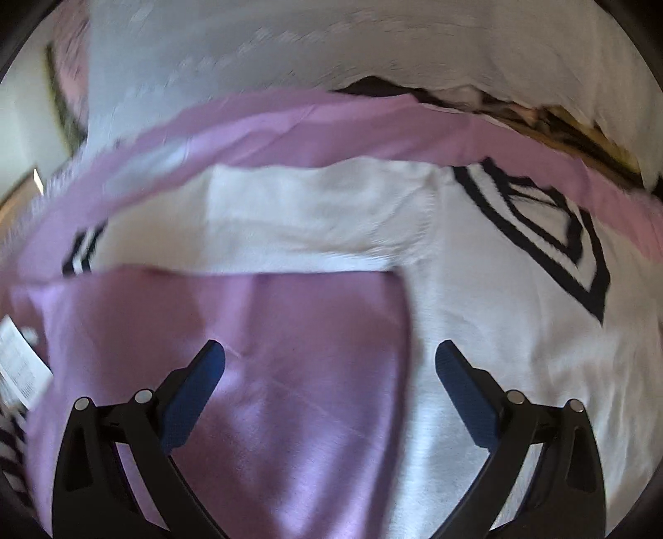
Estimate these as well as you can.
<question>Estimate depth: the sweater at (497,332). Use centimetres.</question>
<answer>Its depth is about 12.8 cm.</answer>
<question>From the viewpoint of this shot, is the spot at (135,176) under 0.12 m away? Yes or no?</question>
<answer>no</answer>
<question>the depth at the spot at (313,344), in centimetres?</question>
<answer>Depth: 13.5 cm.</answer>
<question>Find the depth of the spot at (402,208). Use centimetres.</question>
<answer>19.8 cm.</answer>
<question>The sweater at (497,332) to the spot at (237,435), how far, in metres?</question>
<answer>Roughly 0.158 m in a straight line.</answer>
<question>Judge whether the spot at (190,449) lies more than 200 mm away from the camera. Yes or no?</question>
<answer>no</answer>
